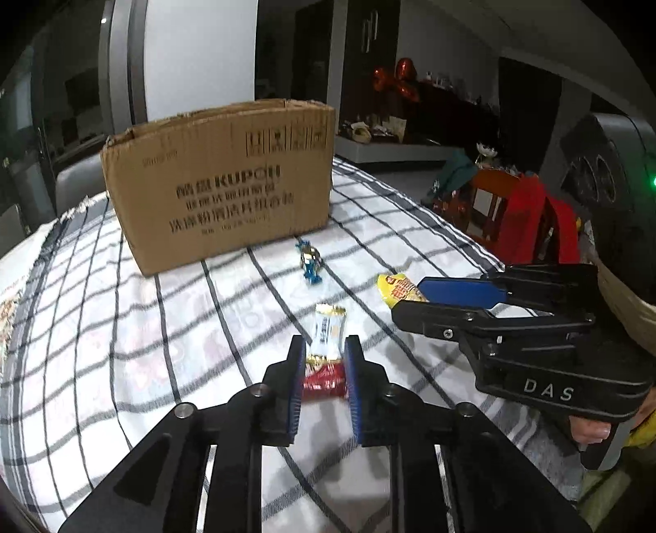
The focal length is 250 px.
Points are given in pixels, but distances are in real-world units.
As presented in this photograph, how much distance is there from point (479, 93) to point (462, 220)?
3.94 meters

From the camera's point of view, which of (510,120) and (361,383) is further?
(510,120)

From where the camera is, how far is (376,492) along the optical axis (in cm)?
11.2

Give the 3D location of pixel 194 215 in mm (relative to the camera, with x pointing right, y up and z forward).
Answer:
(-126, 62, 216)

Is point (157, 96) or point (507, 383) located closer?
point (507, 383)

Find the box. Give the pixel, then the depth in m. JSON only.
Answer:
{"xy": [222, 185], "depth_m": 0.210}

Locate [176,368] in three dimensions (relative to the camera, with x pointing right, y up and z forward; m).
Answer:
(-0.117, -0.071, 0.165)

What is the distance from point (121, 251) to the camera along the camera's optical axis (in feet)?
0.87

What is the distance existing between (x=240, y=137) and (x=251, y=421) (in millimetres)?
213

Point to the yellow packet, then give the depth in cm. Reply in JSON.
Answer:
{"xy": [396, 289], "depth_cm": 14.6}

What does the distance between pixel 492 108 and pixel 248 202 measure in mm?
4691

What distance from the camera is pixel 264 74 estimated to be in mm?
2590

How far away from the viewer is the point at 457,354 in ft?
0.62

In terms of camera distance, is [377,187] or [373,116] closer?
[377,187]

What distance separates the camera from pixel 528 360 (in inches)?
2.41

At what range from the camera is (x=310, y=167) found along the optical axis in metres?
0.24

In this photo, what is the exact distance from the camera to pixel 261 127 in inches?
7.44

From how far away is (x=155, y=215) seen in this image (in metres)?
0.19

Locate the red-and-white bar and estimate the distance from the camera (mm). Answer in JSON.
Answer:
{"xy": [326, 382], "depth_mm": 158}

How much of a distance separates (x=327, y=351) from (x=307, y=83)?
10.695 feet
